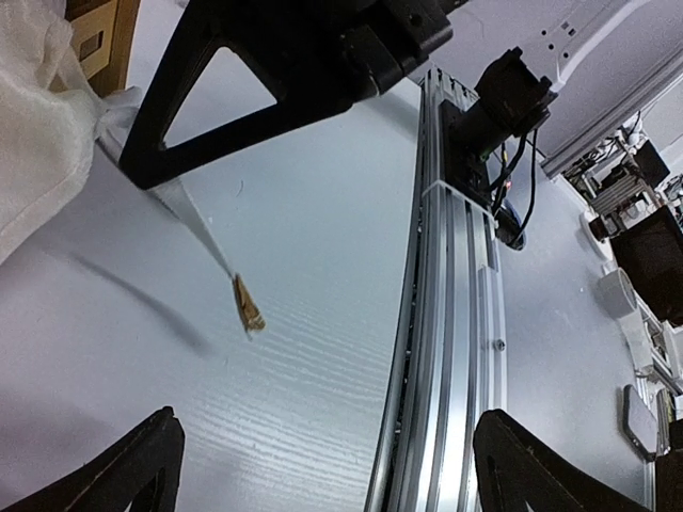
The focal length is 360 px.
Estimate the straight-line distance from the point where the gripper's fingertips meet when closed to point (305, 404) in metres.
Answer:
0.118

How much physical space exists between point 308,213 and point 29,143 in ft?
0.684

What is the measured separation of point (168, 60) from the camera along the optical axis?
0.099 meters

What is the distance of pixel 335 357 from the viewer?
0.754 feet

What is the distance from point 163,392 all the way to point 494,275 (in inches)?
12.41

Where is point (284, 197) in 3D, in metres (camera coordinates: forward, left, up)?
(0.276, 0.036, 0.040)

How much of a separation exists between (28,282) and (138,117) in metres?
0.129

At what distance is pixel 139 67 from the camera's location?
0.879 feet

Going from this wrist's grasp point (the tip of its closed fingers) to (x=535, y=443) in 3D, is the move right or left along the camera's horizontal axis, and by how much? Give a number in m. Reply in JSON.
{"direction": "right", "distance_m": 0.049}

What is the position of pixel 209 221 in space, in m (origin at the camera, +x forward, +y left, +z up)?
(0.233, 0.081, 0.019)

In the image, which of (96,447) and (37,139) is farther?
(96,447)

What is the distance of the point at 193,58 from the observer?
100 mm

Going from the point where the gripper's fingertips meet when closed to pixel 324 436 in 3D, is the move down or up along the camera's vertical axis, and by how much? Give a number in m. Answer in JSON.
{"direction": "down", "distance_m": 0.059}

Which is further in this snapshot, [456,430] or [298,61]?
[456,430]

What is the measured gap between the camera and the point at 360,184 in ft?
1.080

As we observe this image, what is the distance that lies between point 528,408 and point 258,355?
259 mm

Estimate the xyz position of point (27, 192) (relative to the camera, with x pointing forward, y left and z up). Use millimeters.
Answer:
(96, 107, 20)

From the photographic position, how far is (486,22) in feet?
1.525

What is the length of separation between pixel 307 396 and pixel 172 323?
0.297 ft

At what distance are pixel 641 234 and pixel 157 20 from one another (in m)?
1.730

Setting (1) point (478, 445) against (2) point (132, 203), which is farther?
(2) point (132, 203)

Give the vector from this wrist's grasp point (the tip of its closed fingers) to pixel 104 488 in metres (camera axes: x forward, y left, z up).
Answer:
(-0.037, 0.049, 0.001)

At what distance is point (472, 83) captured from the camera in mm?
558

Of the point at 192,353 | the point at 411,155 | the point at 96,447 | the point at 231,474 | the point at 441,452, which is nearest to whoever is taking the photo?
the point at 96,447

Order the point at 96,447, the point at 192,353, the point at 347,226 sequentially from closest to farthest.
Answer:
the point at 96,447, the point at 192,353, the point at 347,226

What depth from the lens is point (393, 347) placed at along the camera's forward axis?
0.842 feet

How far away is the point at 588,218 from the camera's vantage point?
65.2 centimetres
